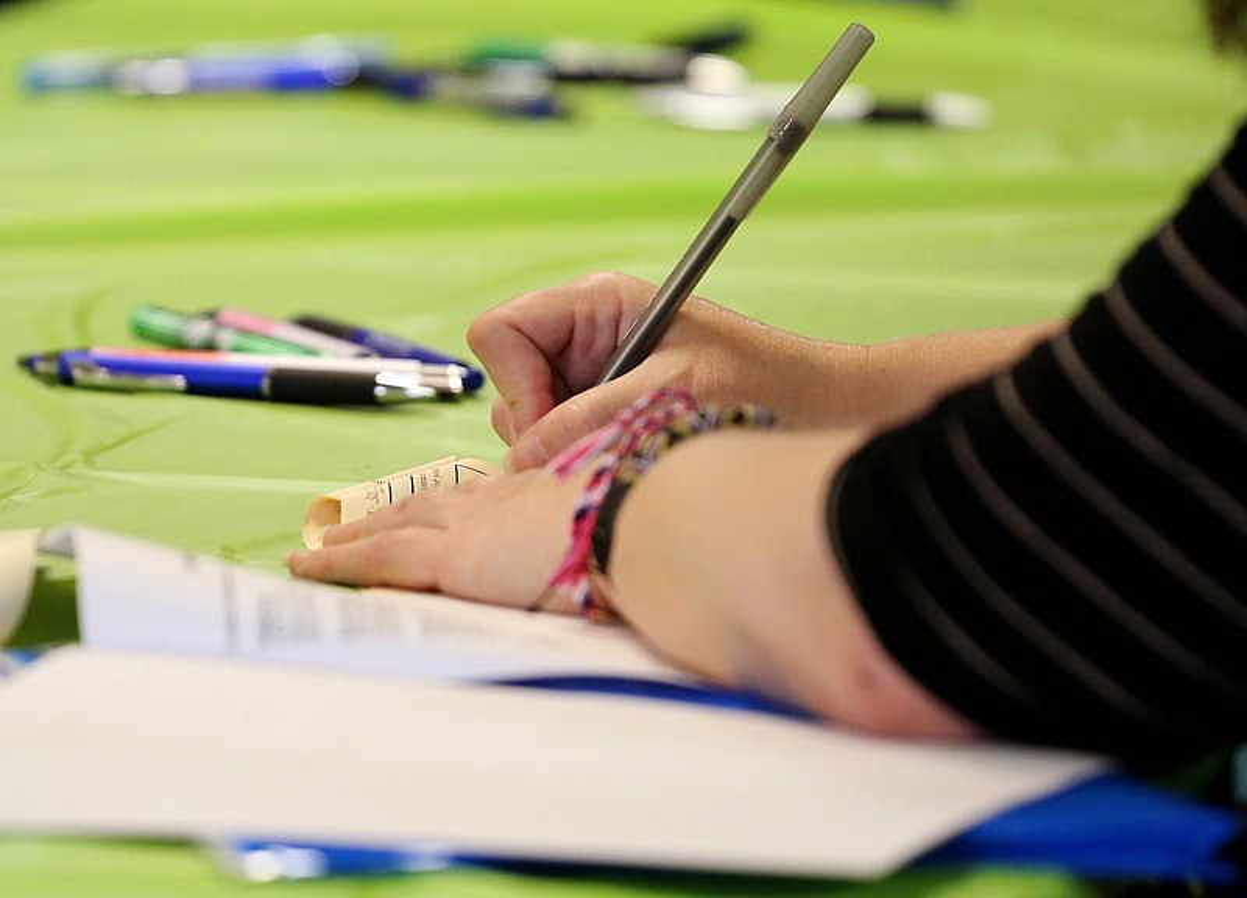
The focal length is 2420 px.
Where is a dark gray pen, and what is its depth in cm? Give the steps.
Pixel: (741, 197)
Edges: (607, 381), (865, 28)
Size in the image = sqrt((865 - 607)^2 + (381 - 28)^2) = 437 px
True size ≈ 13.6 cm
Depth = focal length * true size / size in the image = 2420 * 13.6 / 437 = 75.3 cm
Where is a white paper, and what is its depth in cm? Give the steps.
Pixel: (323, 621)
Edges: (47, 546), (688, 677)
Size in the image = sqrt((688 - 47)^2 + (677 - 546)^2) = 654 px
True size ≈ 16.9 cm
Depth = focal length * true size / size in the image = 2420 * 16.9 / 654 = 62.5 cm
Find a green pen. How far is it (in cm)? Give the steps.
Pixel: (204, 334)
Edges: (130, 320), (320, 354)
Size in the image = sqrt((320 - 130)^2 + (354 - 320)^2) = 193 px
True size ≈ 7.3 cm
Depth = focal length * true size / size in the image = 2420 * 7.3 / 193 = 91.5 cm
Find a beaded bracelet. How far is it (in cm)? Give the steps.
Pixel: (624, 471)
Edges: (533, 608), (689, 393)
Size in the image = sqrt((689 - 533)^2 + (608 - 393)^2) = 266 px
True size ≈ 7.1 cm
Depth = focal length * true size / size in the image = 2420 * 7.1 / 266 = 64.6 cm
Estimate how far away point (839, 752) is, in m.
0.581
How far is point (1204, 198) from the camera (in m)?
0.569
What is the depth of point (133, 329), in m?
0.938
